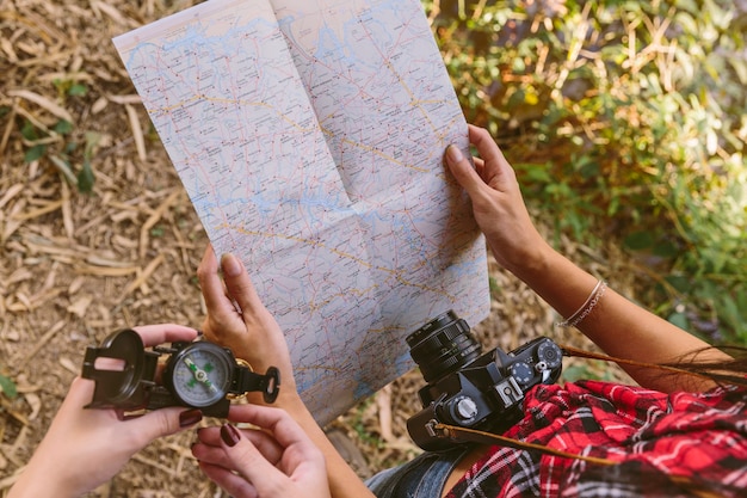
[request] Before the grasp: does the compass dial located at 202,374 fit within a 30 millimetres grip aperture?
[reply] No.
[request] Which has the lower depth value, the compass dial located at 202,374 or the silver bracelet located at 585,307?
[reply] compass dial
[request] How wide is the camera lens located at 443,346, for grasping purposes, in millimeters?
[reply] 55
